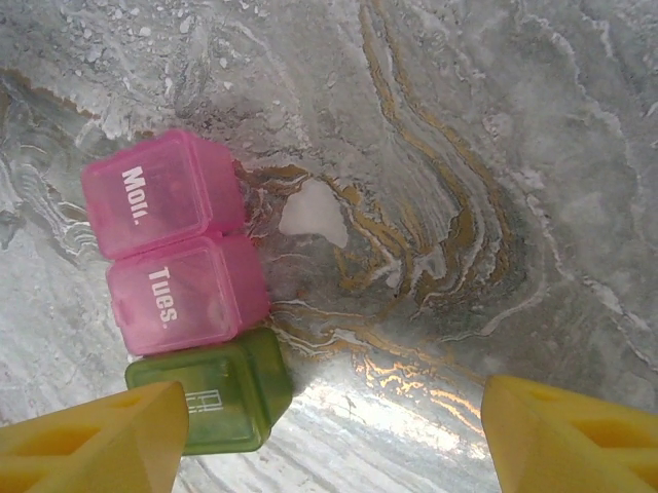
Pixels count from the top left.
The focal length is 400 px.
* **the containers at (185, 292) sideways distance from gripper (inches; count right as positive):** -1.6
